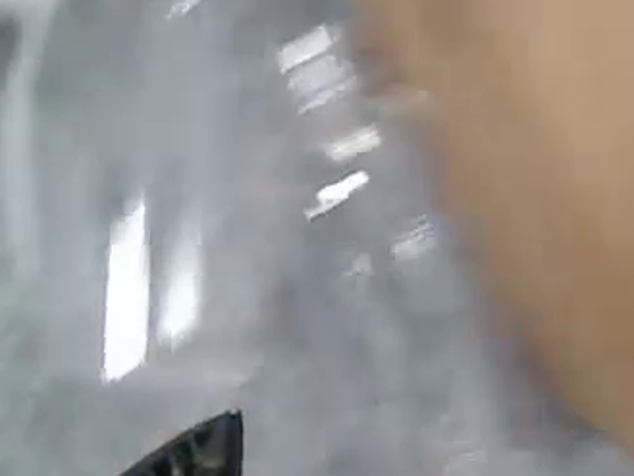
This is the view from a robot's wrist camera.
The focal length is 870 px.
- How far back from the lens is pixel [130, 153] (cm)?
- about 20.8 centimeters
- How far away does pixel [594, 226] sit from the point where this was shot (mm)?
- about 234 millimeters
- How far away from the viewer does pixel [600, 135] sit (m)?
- about 0.236 meters
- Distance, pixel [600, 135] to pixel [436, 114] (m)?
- about 0.049 meters
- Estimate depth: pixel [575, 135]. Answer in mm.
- about 235 millimeters
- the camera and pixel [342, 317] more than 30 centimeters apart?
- nope
